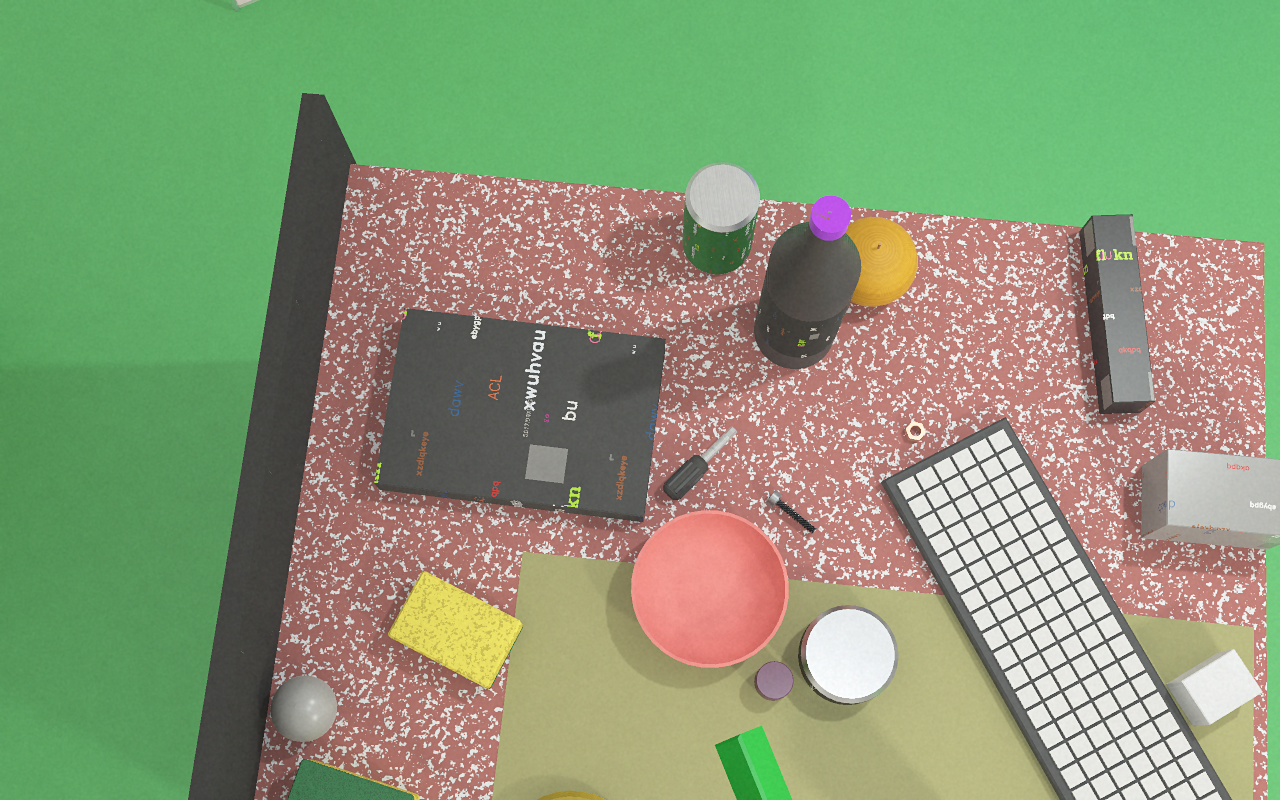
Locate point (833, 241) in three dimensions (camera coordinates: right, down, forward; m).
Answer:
(0.147, -0.121, 1.165)

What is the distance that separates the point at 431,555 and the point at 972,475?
49.6 cm

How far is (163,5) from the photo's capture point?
233.2 centimetres

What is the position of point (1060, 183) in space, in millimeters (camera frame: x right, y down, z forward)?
(620, -319, 2253)

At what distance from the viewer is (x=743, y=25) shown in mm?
2319

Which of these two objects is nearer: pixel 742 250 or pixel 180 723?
pixel 742 250

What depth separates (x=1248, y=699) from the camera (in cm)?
131.1

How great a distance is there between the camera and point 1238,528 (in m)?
1.318

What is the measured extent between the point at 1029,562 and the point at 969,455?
0.109 m

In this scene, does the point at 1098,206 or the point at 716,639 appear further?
the point at 1098,206

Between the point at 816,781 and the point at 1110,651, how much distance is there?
0.284m

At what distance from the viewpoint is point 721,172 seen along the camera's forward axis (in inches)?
53.06

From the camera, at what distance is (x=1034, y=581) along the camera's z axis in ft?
4.479

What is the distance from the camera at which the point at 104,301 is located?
221.6cm

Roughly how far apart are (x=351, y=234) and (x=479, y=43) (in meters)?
0.931

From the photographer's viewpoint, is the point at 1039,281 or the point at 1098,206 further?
the point at 1098,206

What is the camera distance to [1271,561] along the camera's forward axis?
2114 millimetres
